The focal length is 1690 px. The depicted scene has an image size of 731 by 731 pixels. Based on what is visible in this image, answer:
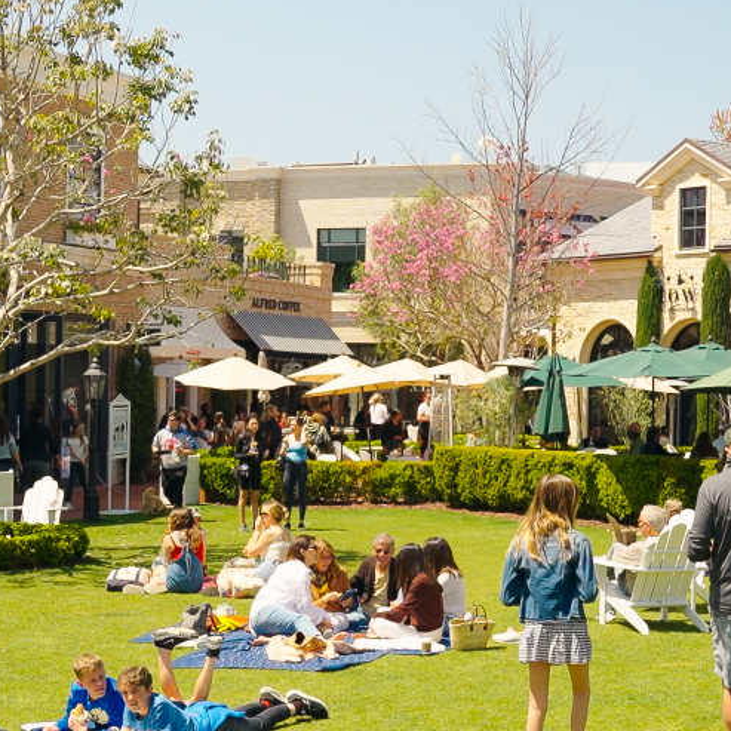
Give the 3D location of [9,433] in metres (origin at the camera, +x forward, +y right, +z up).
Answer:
(28.61, -6.00, -1.16)

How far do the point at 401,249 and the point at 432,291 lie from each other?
8.61ft

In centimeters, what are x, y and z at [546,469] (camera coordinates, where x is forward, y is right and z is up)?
(2540, 274, -157)

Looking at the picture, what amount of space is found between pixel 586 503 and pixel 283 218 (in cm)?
3505

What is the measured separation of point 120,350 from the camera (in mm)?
33810

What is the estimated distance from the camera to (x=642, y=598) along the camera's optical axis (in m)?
15.0

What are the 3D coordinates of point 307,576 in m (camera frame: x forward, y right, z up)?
(14.11, -0.49, -1.77)

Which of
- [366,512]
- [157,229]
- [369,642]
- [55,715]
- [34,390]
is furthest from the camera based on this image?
[34,390]

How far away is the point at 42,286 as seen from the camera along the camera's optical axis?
2052 centimetres

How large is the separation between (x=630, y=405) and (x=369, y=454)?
10.2 m

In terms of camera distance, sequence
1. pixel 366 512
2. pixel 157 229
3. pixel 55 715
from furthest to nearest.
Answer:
1. pixel 366 512
2. pixel 157 229
3. pixel 55 715

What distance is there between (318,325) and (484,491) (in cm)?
2413

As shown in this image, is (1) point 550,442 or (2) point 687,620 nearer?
(2) point 687,620

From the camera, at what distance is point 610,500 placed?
81.9ft

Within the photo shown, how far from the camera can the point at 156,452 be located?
2889cm

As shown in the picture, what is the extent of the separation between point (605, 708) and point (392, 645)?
2875 mm

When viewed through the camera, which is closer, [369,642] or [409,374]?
[369,642]

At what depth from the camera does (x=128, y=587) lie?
17.6m

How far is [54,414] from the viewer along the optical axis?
3238 centimetres

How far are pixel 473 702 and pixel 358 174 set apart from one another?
47424 millimetres

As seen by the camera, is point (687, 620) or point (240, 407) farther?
point (240, 407)

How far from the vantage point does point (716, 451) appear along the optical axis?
2664 cm

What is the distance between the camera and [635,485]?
80.7 feet
